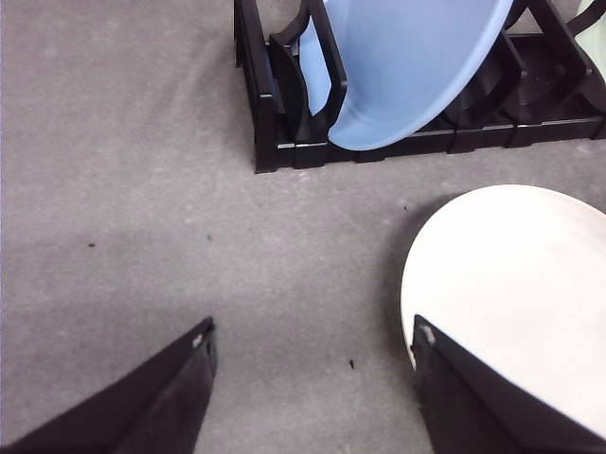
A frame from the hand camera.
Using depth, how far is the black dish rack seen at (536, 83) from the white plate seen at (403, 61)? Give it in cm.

18.4

